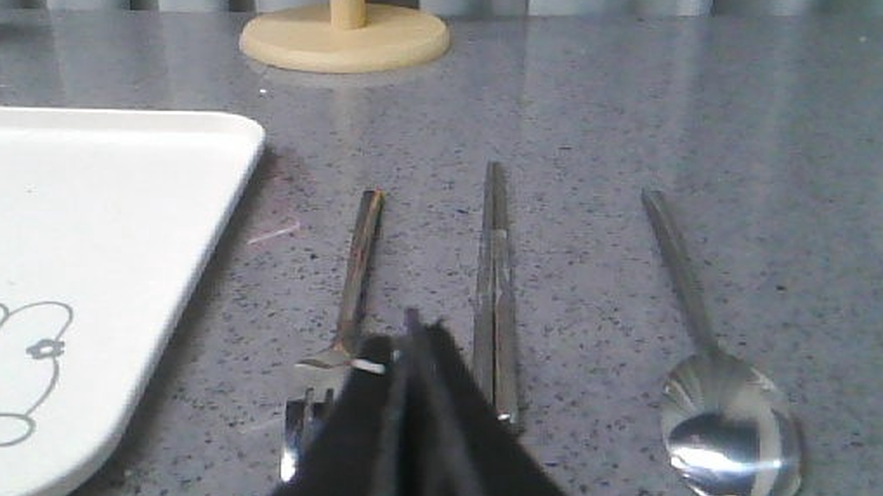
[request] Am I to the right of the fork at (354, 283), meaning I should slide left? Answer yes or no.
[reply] Yes
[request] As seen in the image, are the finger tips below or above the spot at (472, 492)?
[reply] In the image, the finger tips are above the spot at (472, 492).
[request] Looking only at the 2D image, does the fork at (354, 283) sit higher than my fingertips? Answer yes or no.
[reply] Yes.
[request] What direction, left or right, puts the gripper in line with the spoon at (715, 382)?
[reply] To grasp the spoon at (715, 382), the jaws have to slide right.
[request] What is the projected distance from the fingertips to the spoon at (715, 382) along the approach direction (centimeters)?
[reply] Projected onto the approach axis, the distance from the fingertips to the spoon at (715, 382) comes to 12.2 centimeters.
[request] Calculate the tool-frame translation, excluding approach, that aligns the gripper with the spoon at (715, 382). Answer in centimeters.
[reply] The sideways and vertical offset from the gripper's axis to the spoon at (715, 382) is 9.3 centimeters right and 8.1 centimeters down.
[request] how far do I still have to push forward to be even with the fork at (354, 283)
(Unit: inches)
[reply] The fingertips would come level with the fork at (354, 283) after a forward move of 7.0 inches.
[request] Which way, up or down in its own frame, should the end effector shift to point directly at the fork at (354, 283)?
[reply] For pointing at the fork at (354, 283), the required vertical shift in gripper coordinates is down.
